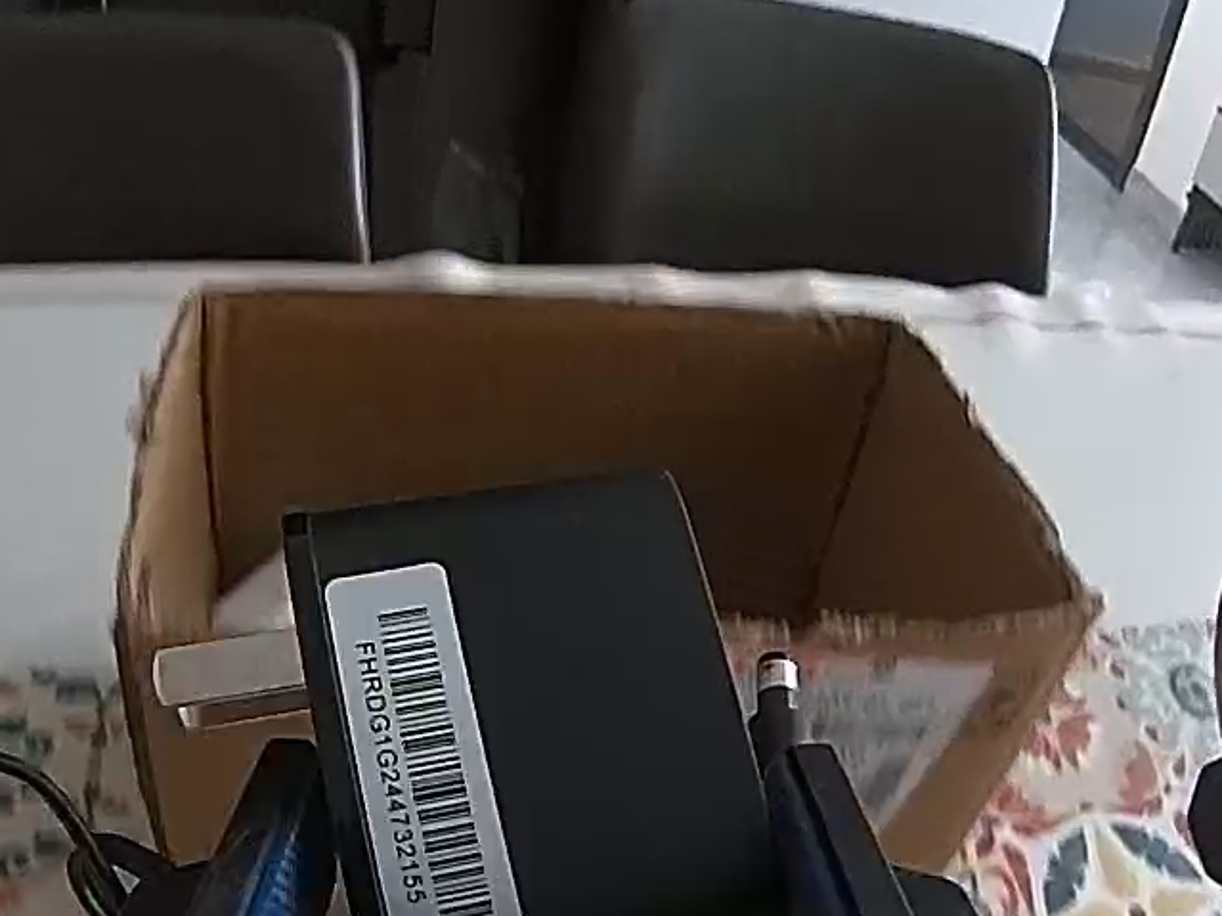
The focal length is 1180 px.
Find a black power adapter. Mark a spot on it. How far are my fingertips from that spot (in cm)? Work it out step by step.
Where the fingertips would meet: at (545, 785), depth ≈ 13.1 cm
Black power adapter: at (534, 735), depth ≈ 10.9 cm
Forward = object depth - fingertip depth = 10.9 - 13.1 = -2.2 cm
Right of the fingertips ≈ -0.1 cm
Down from the fingertips ≈ -1.1 cm
Total distance = √(forward² + right² + down²) = √((-2.2)² + (-0.1)² + (-1.1)²) = 2.5 cm
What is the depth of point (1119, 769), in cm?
43.6
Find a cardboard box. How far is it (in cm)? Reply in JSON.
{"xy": [863, 519], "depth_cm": 41.1}
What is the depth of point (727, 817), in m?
0.109
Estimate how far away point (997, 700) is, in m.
0.284
